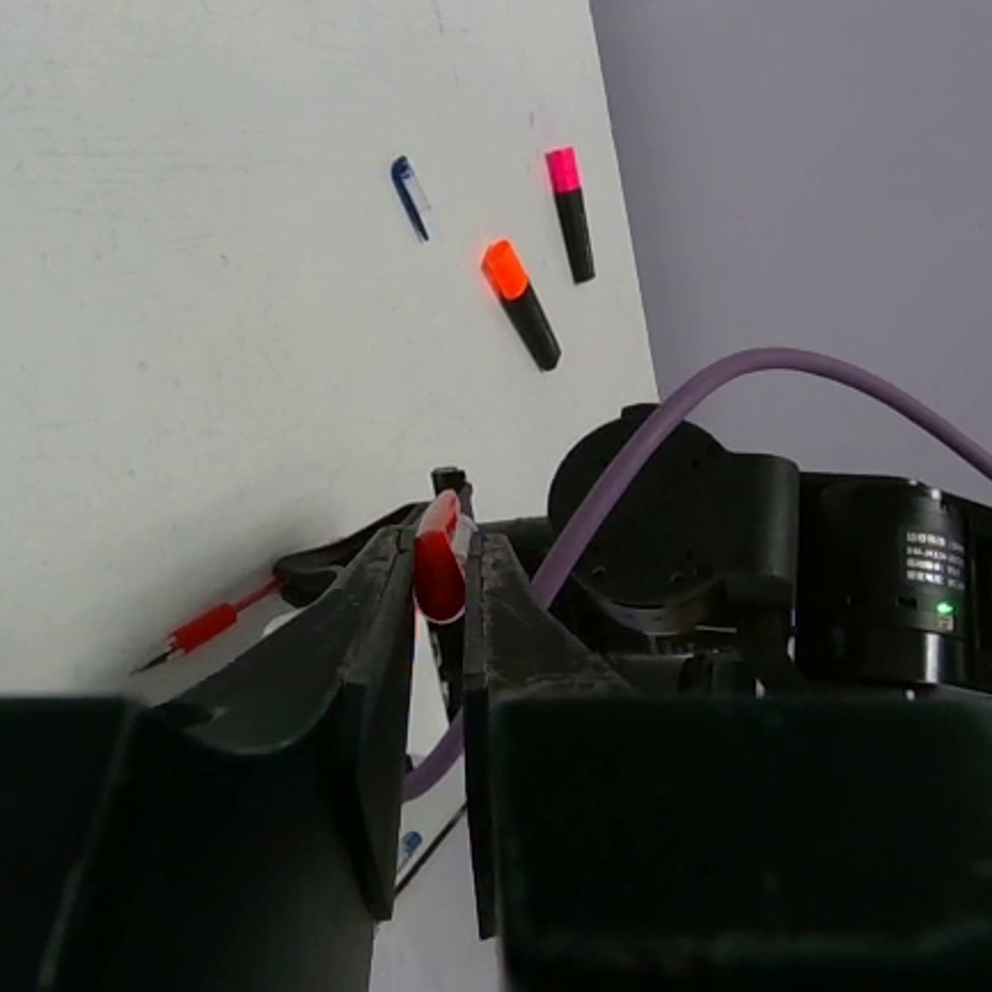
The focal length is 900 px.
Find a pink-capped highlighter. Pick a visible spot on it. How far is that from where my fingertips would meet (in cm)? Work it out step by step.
Where the fingertips would meet: at (443, 552), depth ≈ 14.9 cm
Pink-capped highlighter: at (562, 161), depth ≈ 69.9 cm
Forward = object depth - fingertip depth = 69.9 - 14.9 = 55.0 cm
Right of the fingertips ≈ 7.3 cm
Down from the fingertips ≈ -24.2 cm
Distance = √(forward² + right² + down²) = √(55.0² + 7.3² + (-24.2)²) = 60.5 cm
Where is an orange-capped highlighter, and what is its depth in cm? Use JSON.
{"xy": [505, 271], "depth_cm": 60.7}
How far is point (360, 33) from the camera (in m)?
0.506
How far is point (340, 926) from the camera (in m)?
0.072
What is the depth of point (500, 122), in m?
0.641
